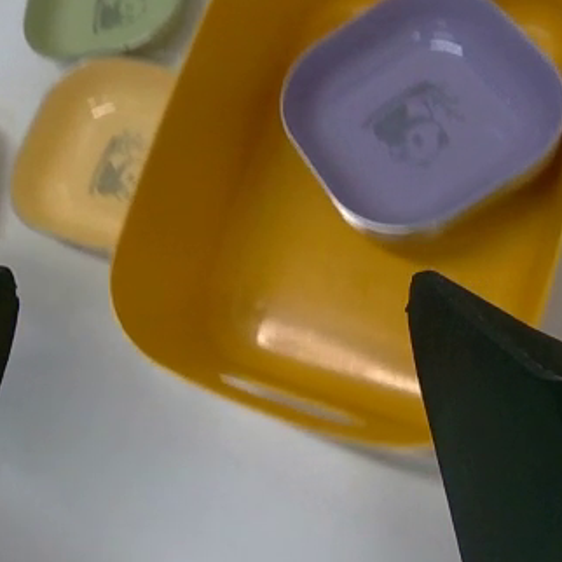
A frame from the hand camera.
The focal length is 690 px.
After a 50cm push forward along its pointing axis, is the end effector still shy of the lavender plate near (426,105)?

No

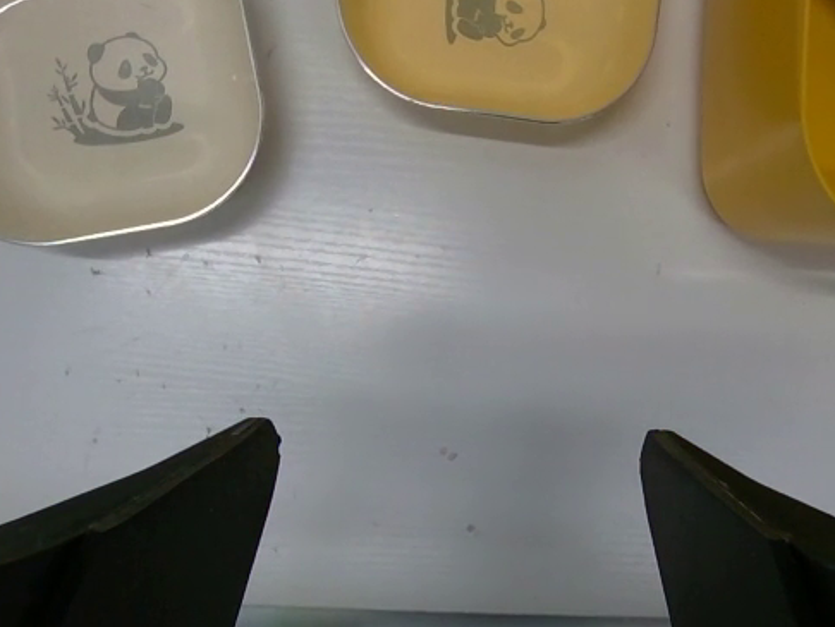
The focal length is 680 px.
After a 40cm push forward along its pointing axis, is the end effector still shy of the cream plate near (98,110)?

No

